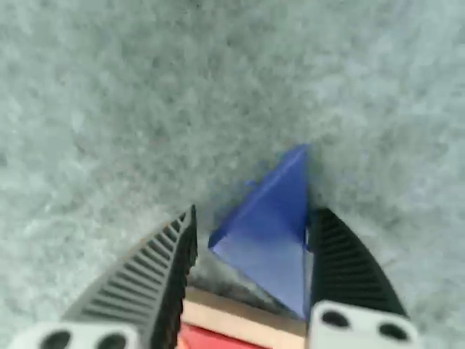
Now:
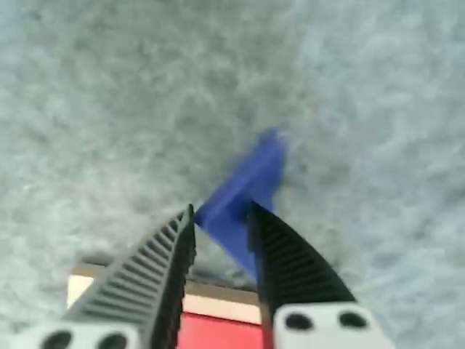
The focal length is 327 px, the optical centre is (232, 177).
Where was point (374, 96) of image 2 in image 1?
out of view
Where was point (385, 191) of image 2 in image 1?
out of view
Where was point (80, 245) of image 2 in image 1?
hidden
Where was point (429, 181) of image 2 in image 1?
out of view
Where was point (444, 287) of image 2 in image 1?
out of view
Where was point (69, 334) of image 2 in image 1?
on the gripper
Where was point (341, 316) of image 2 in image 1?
on the gripper
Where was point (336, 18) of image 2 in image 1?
out of view
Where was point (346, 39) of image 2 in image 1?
out of view
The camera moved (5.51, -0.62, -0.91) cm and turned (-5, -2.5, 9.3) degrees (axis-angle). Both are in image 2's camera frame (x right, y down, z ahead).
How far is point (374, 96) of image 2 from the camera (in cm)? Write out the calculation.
In image 1: out of view, so can't triangulate
Depth by eye ≈ 11.2 cm
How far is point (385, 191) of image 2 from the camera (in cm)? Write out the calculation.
In image 1: out of view, so can't triangulate
Depth by eye ≈ 12.6 cm
